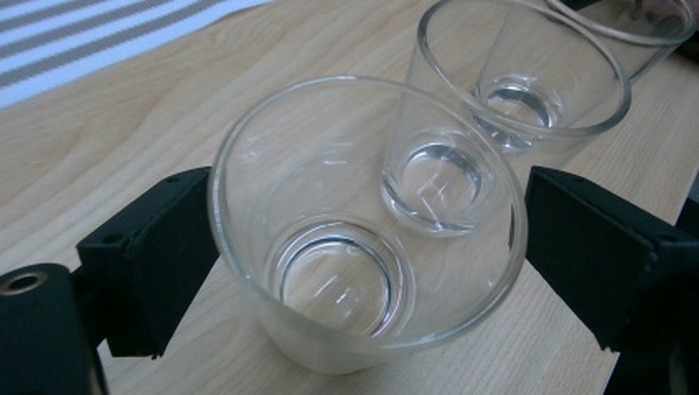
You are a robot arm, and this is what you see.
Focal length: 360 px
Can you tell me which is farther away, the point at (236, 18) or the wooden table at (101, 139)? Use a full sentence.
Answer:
Looking at the point at (236, 18) and the wooden table at (101, 139), the one further back is the point at (236, 18).
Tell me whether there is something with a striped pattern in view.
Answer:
Yes, in the upper left.
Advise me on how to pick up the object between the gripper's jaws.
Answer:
Grip its sides gently and keep it upright.
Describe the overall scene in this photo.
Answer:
Several clear, empty glasses stand in a diagonal row on a light wood-grain surface. The black jaws of a gripper are on either side of the nearest glass. Part of a striped cloth or mat shows in the upper left corner.
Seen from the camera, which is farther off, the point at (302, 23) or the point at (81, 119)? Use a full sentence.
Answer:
Of the point at (302, 23) and the point at (81, 119), the more remote from the camera is the point at (302, 23).
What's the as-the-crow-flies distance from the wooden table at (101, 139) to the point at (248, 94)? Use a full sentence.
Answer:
The wooden table at (101, 139) and the point at (248, 94) are 8.0 cm apart.
